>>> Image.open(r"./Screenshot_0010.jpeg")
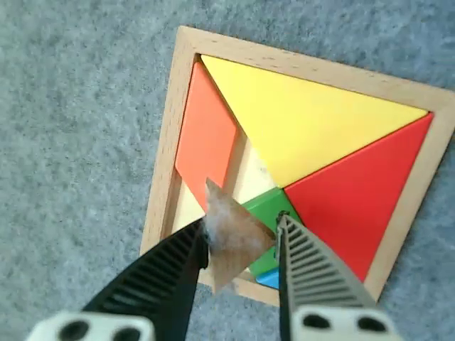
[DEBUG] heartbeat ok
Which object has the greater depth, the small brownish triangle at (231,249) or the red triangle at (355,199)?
the red triangle

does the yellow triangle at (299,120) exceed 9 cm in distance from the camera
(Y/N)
Y

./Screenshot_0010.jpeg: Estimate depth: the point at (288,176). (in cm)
about 14.3 cm

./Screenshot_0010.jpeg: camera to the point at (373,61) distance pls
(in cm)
about 13.2 cm

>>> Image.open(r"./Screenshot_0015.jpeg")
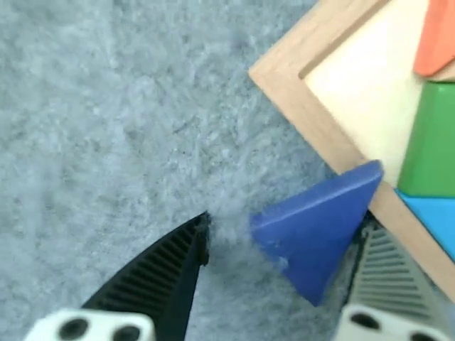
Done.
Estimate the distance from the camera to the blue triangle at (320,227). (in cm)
about 10.4 cm

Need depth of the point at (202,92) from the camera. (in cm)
about 9.8 cm

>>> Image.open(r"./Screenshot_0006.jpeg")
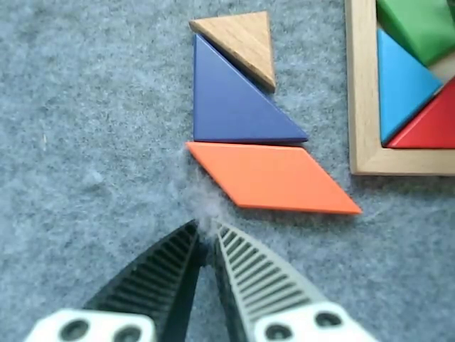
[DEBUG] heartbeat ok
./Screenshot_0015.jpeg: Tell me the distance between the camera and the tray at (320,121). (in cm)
about 9.8 cm

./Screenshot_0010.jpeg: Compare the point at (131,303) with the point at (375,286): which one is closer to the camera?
the point at (131,303)

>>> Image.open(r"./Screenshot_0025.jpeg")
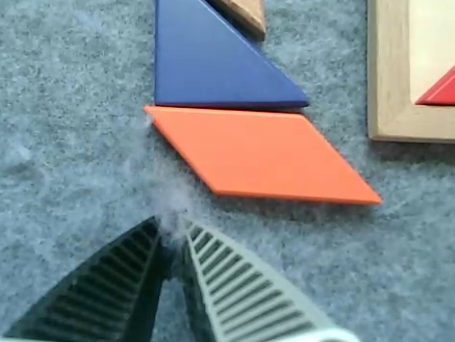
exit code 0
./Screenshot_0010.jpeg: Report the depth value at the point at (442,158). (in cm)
about 13.7 cm

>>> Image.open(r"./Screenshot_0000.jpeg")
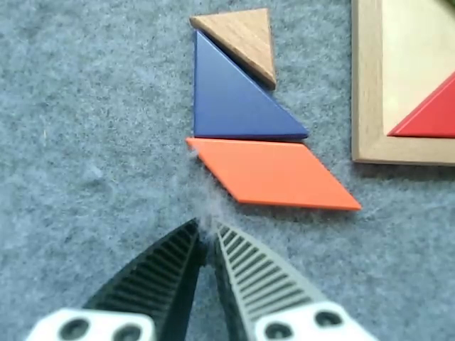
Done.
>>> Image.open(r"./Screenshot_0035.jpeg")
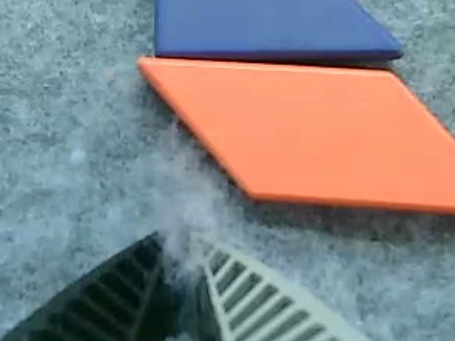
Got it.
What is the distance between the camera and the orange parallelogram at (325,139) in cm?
about 12.5 cm

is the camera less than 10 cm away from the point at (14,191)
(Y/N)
N

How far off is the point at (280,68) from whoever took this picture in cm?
about 12.7 cm

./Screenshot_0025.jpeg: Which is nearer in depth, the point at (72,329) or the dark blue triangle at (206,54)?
the point at (72,329)

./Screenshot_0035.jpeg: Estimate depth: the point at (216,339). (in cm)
about 10.5 cm

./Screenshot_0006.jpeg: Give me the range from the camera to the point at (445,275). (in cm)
about 12.6 cm

